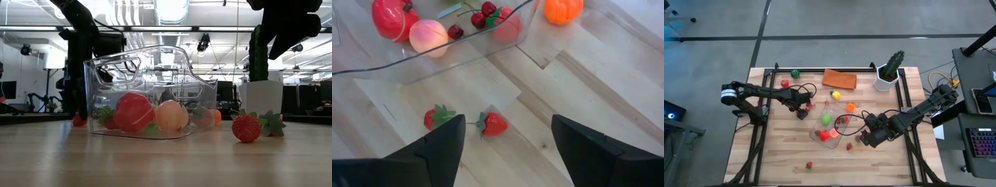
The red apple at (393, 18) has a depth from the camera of 9 inches.
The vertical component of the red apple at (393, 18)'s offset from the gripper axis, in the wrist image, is 3 inches up.
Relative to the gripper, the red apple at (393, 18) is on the left.
